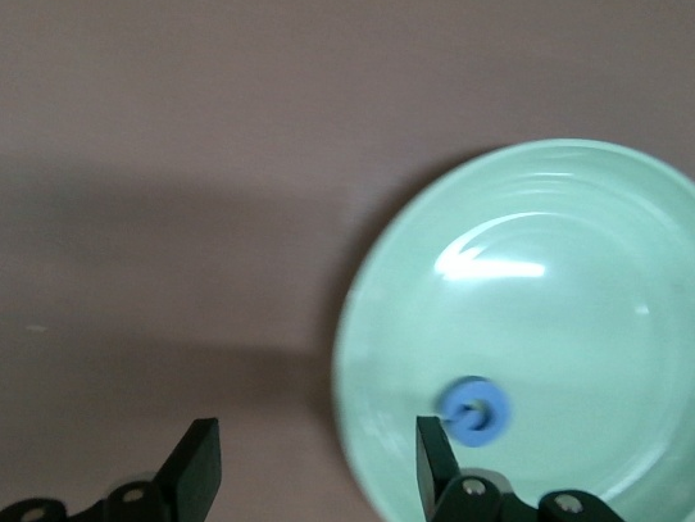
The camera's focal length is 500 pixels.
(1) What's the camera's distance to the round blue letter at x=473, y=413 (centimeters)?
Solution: 22.8 cm
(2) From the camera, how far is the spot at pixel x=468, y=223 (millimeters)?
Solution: 220 mm
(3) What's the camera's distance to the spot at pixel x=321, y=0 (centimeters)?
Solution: 21.5 cm
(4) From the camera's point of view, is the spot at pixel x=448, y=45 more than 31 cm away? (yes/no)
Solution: No
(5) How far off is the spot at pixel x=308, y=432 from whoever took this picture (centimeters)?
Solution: 22.6 cm
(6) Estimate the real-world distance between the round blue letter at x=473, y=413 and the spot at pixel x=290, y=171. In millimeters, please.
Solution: 138 mm
